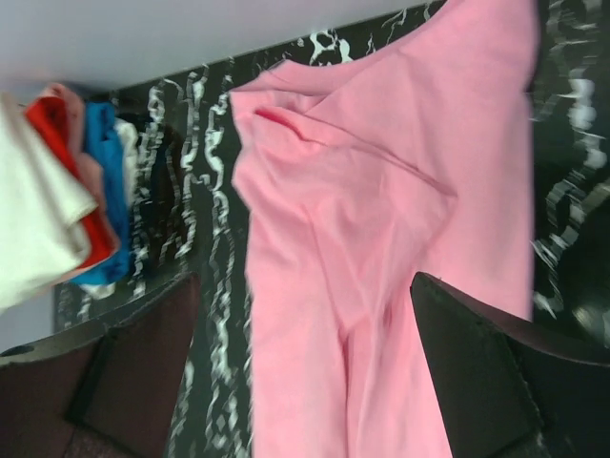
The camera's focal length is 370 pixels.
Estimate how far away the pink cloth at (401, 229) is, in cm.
29.7
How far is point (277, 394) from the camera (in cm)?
33.3
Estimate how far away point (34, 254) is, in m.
0.384
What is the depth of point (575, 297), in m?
0.213
